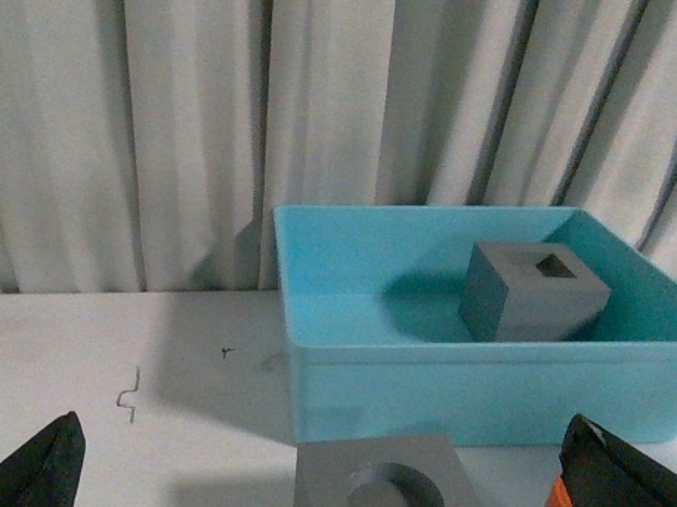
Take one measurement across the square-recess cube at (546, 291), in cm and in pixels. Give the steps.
Physical size ≈ 12.5 cm
Edge pixels: (465, 290), (609, 293)
Size in the image = √((609 − 465)² + (293 − 290)²) = 144 px
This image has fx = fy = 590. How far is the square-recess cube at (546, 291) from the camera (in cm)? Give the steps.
Depth = focal length × physical size ÷ size in the image = 590 × 12.5 ÷ 144 = 51.2 cm
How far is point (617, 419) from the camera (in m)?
0.432
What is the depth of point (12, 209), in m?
0.570
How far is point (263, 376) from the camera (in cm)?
52.0
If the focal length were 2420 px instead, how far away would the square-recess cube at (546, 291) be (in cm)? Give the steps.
Depth = focal length × physical size ÷ size in the image = 2420 × 12.5 ÷ 144 = 210.1 cm
